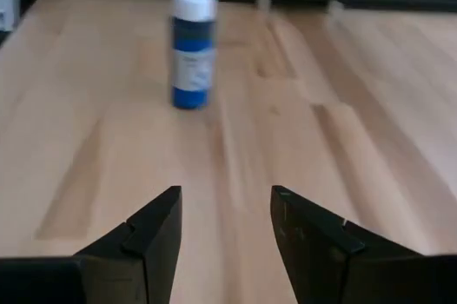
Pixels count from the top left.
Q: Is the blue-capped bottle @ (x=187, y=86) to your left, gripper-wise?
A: Yes.
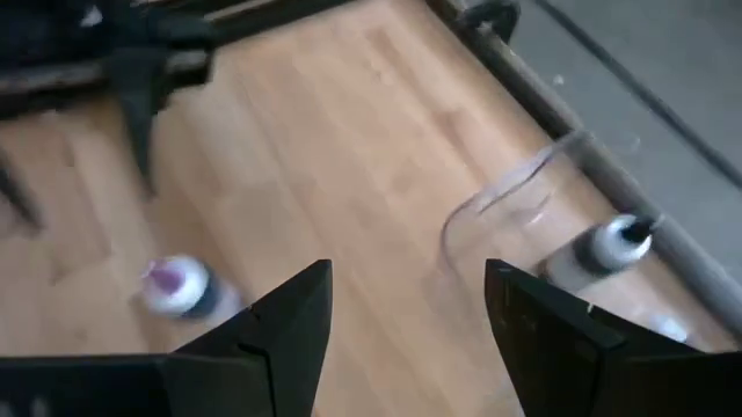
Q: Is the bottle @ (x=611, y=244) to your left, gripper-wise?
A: No.
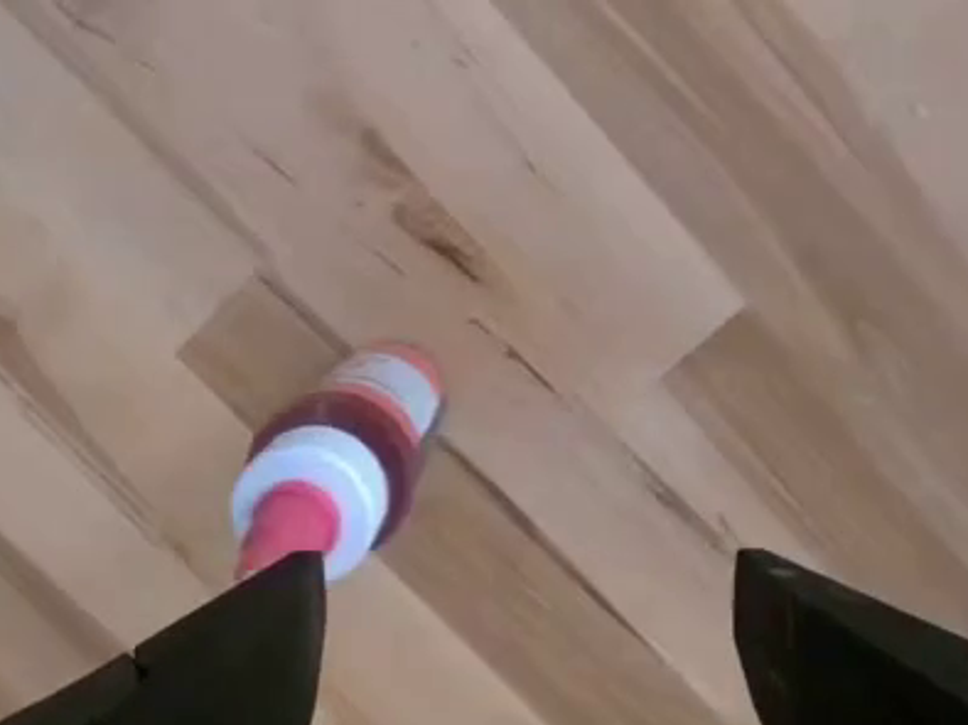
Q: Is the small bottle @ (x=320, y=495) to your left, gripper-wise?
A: Yes.
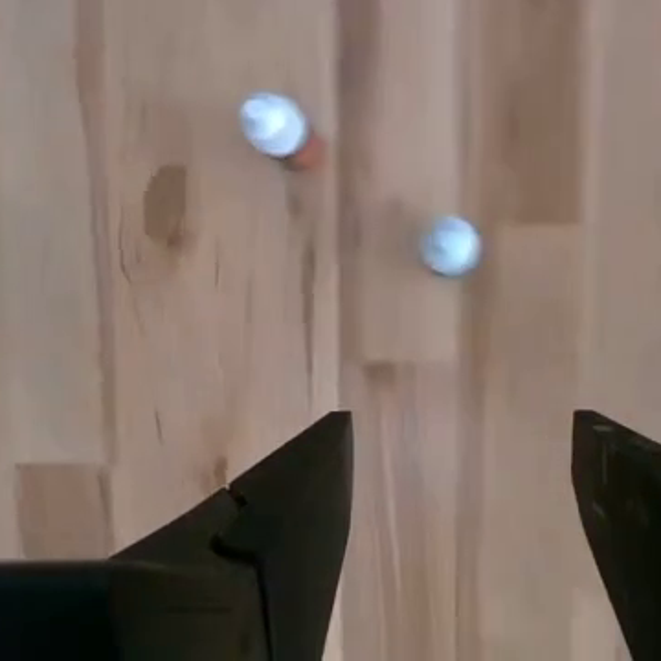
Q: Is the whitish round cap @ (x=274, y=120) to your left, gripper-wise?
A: Yes.
